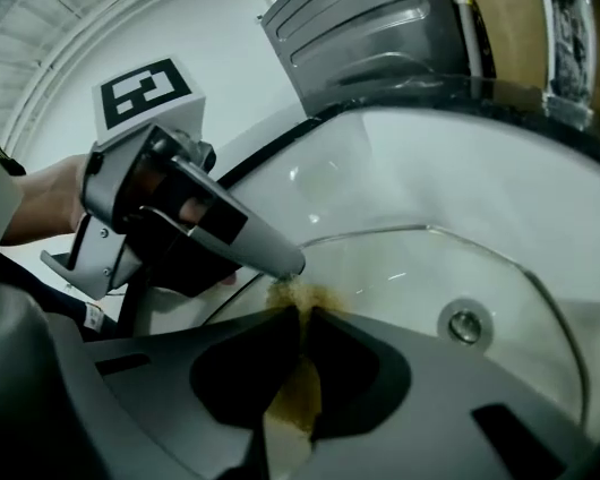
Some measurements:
Prompt: Does the spot at pixel x=376, y=274 lie farther from the camera than the spot at pixel x=358, y=220?
Response: No

Prompt: Give the depth of the spot at pixel x=351, y=191 relative to the camera. [centimeters] Leave out the unit.
Response: 20.6

Prompt: Estimate how far from the lens the spot at pixel x=437, y=233 is. [centimeters] Leave out the unit.
Response: 17.4

Prompt: How far away from the viewer does the spot at pixel x=439, y=313 sit, in centimeters? Leave out the unit.
Response: 13.9

Prompt: Report the depth value at the spot at pixel x=296, y=240. [centimeters] Leave out the unit.
Response: 20.1

Prompt: i need the depth for the spot at pixel x=358, y=284
[centimeters] Leave out the unit.
Response: 17.4

